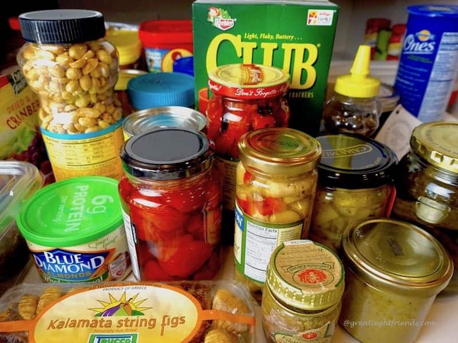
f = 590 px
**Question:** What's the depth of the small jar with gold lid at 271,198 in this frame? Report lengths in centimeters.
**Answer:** 47.0 centimeters

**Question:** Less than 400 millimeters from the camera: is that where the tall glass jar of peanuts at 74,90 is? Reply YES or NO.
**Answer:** NO

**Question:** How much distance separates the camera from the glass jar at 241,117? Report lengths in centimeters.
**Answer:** 51.6 centimeters

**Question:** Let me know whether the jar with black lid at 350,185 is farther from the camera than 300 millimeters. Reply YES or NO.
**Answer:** YES

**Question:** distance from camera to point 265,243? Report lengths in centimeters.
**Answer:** 48.5 centimeters

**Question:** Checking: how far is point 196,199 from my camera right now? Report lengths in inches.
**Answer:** 19.2 inches

